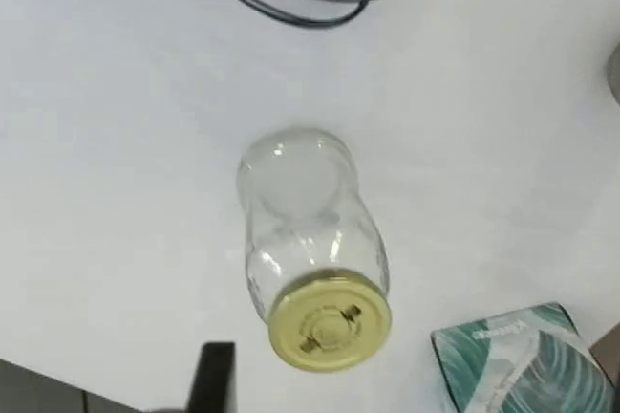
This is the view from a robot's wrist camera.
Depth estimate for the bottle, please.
About 37.6 cm from the camera.
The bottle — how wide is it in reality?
7.8 cm or so.
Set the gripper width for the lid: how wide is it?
That'd be about 6.3 cm.
